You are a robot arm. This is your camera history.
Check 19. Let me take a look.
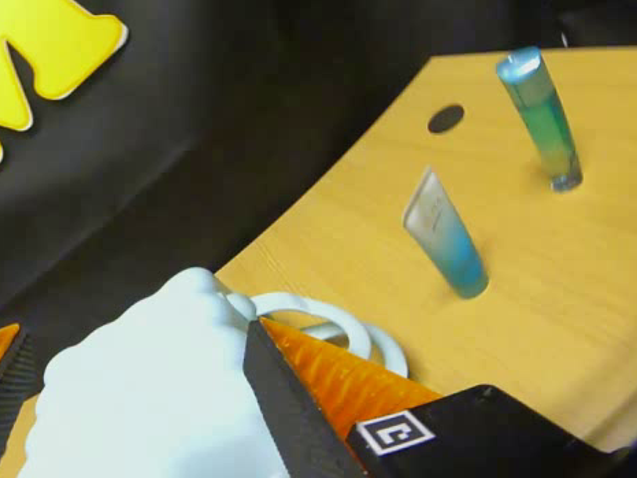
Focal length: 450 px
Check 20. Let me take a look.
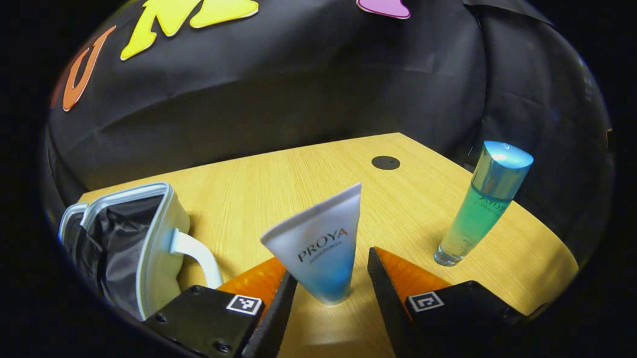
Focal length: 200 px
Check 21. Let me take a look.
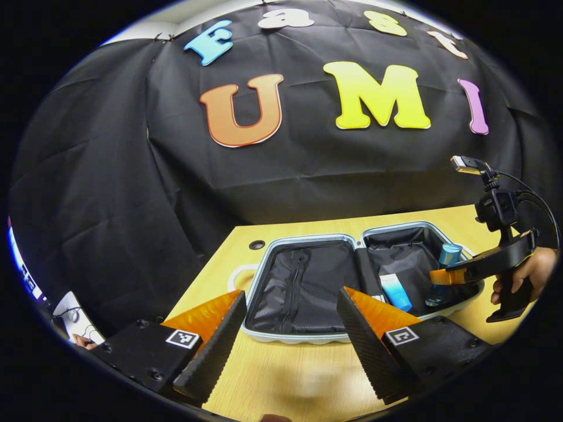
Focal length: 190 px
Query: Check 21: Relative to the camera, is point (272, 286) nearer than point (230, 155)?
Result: yes
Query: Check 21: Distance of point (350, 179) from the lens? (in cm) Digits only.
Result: 56.0
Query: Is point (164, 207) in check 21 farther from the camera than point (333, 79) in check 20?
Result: yes
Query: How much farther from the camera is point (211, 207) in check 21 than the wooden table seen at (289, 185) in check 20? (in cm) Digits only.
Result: 40.4
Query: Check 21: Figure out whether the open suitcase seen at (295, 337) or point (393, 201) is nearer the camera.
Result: open suitcase seen at (295, 337)
